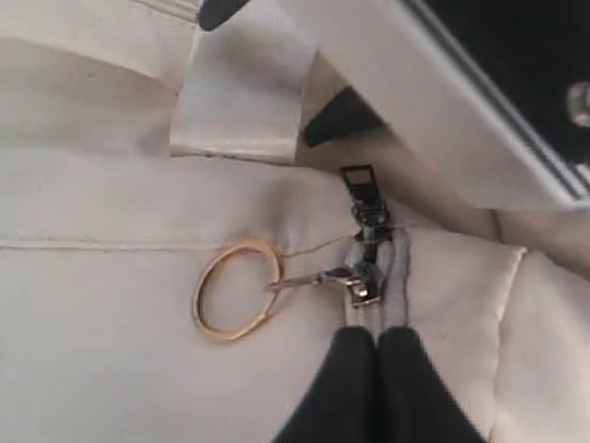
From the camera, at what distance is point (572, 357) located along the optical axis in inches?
6.53

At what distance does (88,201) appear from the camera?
0.230m

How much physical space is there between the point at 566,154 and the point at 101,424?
0.524 feet

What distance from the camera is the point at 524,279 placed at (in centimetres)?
17.4

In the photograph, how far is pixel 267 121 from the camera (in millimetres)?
222

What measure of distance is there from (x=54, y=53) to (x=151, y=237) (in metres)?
0.078

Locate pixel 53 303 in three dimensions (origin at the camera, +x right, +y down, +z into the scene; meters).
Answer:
(-0.068, 0.023, 0.219)

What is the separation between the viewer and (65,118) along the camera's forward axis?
0.246 m

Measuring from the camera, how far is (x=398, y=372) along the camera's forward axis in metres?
0.099

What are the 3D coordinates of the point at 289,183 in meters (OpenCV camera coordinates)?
(-0.002, -0.012, 0.224)

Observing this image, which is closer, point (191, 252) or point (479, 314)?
point (479, 314)

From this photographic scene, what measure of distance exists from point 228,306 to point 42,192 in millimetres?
67

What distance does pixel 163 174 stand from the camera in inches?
9.06

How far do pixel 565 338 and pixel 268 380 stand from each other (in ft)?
0.263

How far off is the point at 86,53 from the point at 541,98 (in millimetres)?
193

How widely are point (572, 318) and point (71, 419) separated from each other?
13.3 centimetres

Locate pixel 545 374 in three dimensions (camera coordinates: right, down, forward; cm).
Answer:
(5.6, 3.4, 16.5)

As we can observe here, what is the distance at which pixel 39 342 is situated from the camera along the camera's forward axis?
0.216 metres

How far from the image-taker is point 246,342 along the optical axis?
8.28 inches

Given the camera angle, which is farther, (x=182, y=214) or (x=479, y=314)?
(x=182, y=214)
